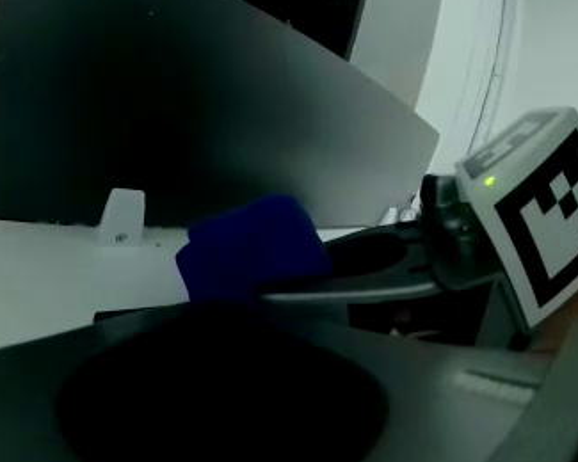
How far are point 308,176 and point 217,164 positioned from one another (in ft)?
0.487

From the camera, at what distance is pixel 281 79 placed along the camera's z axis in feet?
0.848

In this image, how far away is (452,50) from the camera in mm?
692

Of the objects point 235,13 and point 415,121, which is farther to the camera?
point 415,121

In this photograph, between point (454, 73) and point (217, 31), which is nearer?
point (217, 31)

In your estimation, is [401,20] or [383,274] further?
[401,20]

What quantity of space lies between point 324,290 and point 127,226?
0.191m

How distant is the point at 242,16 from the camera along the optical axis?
194 mm

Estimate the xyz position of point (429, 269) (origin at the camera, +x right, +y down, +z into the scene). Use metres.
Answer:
(0.073, 0.021, 0.142)

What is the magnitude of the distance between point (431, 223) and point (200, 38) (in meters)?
0.225

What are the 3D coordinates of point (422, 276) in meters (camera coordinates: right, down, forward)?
(0.066, 0.023, 0.135)

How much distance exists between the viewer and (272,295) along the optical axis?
15.4 cm

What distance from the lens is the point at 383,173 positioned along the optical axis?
51.5 centimetres

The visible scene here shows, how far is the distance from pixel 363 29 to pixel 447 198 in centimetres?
78.9

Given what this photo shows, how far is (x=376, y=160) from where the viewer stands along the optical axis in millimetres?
474

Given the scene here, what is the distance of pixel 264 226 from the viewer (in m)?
0.157

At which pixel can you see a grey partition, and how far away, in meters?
(185,114), 0.212 meters

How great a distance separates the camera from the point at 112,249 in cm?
22.5
